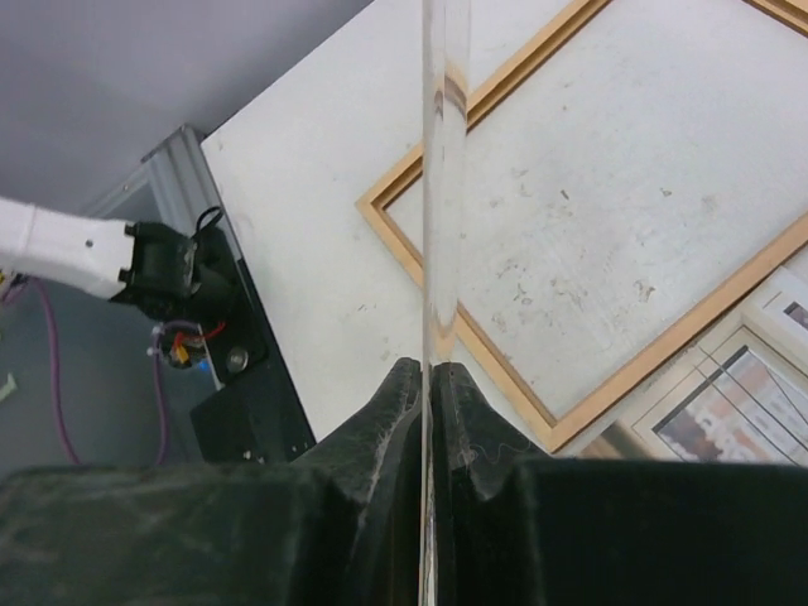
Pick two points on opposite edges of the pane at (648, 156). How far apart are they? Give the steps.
Physical size ~ 39.1 cm
Edges: (469, 309), (794, 34)
Size in the image = sqrt((794 - 469)**2 + (309 - 34)**2) = 426 px
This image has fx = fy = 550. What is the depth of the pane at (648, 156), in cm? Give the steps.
Depth = focal length * physical size / size in the image = 550 * 39.1 / 426 = 50.5 cm
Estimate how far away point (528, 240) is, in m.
0.538
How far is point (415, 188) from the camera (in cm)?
60.7
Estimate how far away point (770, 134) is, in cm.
47.9
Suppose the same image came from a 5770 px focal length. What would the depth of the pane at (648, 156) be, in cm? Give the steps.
Depth = focal length * physical size / size in the image = 5770 * 39.1 / 426 = 529.6 cm
